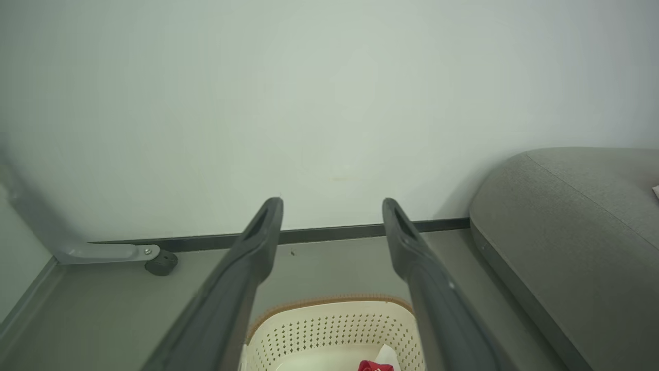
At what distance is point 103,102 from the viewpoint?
390 mm

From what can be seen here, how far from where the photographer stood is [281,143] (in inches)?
19.74

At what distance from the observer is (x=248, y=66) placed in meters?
0.405

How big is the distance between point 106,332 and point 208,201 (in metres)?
0.314

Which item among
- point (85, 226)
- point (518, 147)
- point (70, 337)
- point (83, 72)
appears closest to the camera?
point (83, 72)

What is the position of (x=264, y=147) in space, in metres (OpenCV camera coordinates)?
(-0.134, -0.102, 0.500)

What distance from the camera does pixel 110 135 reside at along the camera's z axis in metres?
0.423

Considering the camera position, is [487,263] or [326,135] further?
[487,263]

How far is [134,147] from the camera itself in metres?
0.445

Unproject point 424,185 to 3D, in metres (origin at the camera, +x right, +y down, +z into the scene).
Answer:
(0.247, -0.032, 0.651)

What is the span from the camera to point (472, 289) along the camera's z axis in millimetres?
620

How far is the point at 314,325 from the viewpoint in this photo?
1.436 feet

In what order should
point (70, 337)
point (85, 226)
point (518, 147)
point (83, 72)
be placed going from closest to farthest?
point (83, 72) < point (70, 337) < point (85, 226) < point (518, 147)

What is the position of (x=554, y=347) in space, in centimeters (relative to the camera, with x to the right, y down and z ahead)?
(46.4, 31.0, 48.5)

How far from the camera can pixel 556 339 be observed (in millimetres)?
469

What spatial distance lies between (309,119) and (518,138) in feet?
1.737

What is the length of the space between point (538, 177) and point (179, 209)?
0.777 metres

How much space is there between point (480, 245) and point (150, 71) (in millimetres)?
805

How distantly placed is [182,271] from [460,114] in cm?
72.9

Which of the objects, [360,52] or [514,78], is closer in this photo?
[360,52]

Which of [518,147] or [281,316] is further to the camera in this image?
[518,147]

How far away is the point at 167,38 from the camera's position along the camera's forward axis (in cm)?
35.9

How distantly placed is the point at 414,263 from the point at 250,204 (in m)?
0.540
